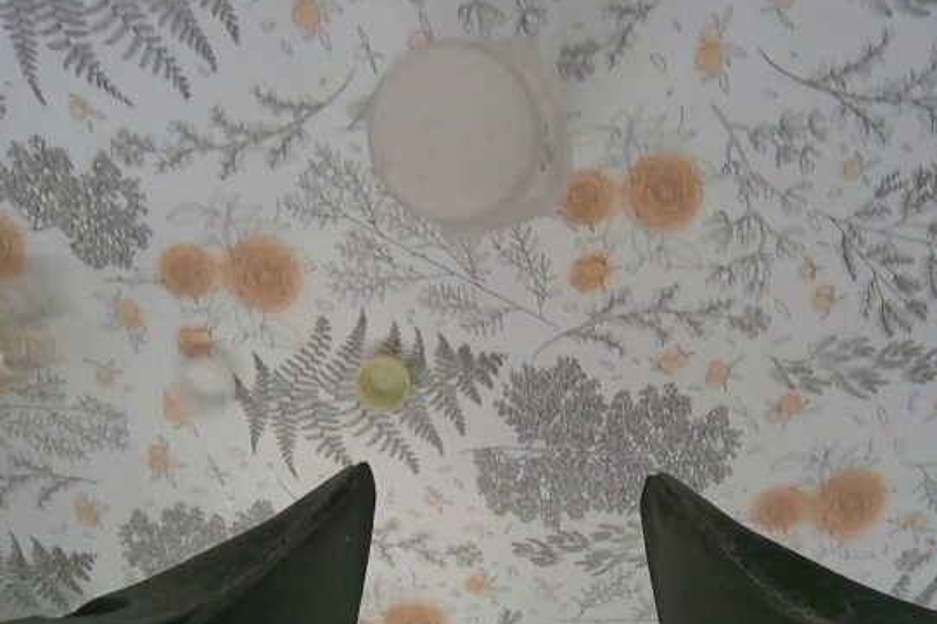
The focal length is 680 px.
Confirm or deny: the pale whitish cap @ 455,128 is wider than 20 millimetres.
yes
